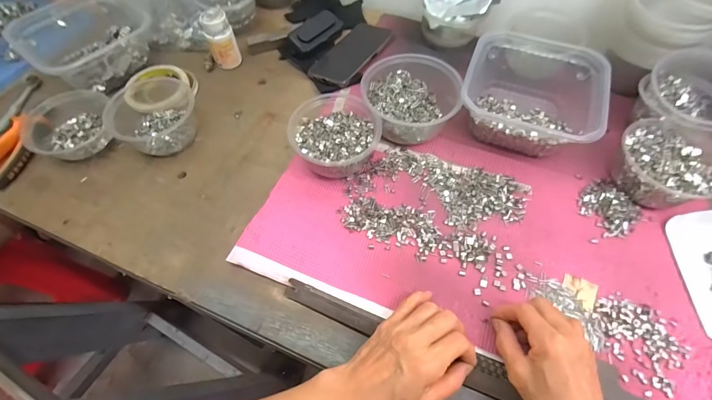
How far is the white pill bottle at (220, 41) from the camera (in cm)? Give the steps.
Opposite edges: (208, 8), (232, 69)
Physical size ≈ 10.7 cm
Size in the image = √((232 - 208)² + (69 - 8)²) = 66 px
Focal length ≈ 350 px
Depth = focal length × physical size / size in the image = 350 × 10.7 / 66 = 56.7 cm
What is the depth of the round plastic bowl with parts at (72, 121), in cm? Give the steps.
Opposite edges: (22, 137), (112, 137)
Physical size ≈ 13.1 cm
Size in the image = 112 - 22 = 90 px
Depth = focal length × physical size / size in the image = 350 × 13.1 / 90 = 50.9 cm
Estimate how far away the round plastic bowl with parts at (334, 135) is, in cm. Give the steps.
Opposite edges: (286, 131), (382, 131)
Physical size ≈ 12.9 cm
Size in the image = 382 - 286 = 96 px
Depth = focal length × physical size / size in the image = 350 × 12.9 / 96 = 47.0 cm
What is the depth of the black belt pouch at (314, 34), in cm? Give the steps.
Opposite edges: (287, 50), (339, 19)
Physical size ≈ 10.6 cm
Size in the image = √((339 - 287)² + (50 - 19)²) = 61 px
Depth = focal length × physical size / size in the image = 350 × 10.6 / 61 = 60.8 cm
